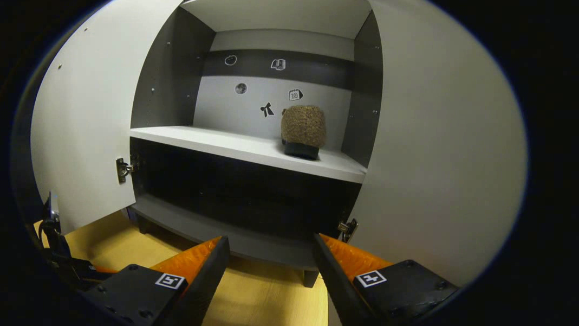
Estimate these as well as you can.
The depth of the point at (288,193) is 20.7 inches.
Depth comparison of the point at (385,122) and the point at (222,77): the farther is the point at (222,77).
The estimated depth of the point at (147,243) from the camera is 11.7 inches.
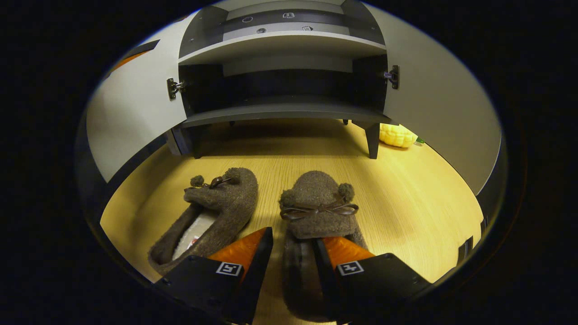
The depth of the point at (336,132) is 18.6 inches.
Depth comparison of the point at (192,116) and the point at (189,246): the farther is the point at (192,116).
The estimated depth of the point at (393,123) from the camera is 9.2 inches.
